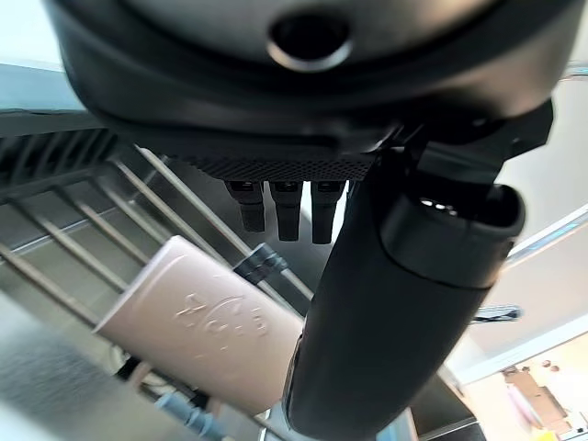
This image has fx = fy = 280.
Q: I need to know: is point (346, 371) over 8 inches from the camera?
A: no
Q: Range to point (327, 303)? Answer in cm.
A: about 8.0 centimeters
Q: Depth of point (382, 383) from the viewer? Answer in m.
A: about 0.083 meters
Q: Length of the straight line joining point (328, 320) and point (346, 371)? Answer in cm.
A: about 1.8 centimeters
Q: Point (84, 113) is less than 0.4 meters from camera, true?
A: yes
